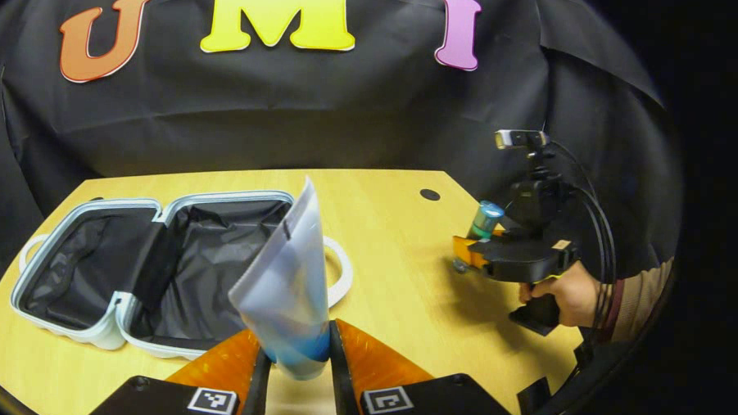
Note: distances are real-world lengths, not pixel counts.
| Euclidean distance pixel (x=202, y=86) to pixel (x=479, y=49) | 72 cm |
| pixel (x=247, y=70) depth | 45 cm |
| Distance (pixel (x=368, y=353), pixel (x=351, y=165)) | 62 cm |
